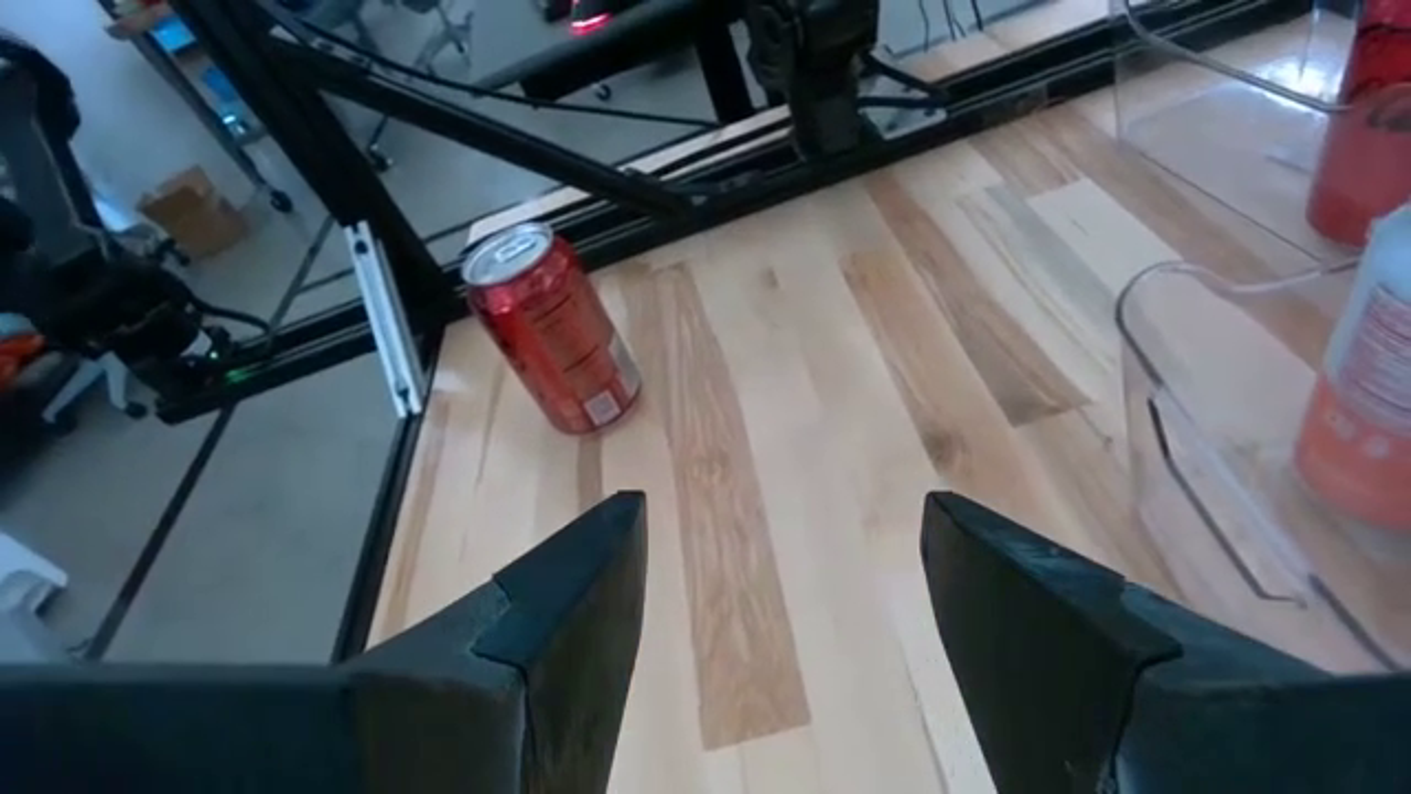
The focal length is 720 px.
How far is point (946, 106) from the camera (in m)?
0.565
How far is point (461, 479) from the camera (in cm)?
46.4
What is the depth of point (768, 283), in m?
0.510
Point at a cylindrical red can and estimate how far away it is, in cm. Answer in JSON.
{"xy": [536, 305], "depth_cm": 38.4}
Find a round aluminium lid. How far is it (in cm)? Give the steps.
Location: (512, 250)
Edge pixels: (465, 281), (546, 227)
Size in the image = sqrt((546 - 465)^2 + (281 - 227)^2) = 97 px
Physical size: about 5.3 cm
Depth = focal length * physical size / size in the image = 720 * 5.3 / 97 = 39.3 cm
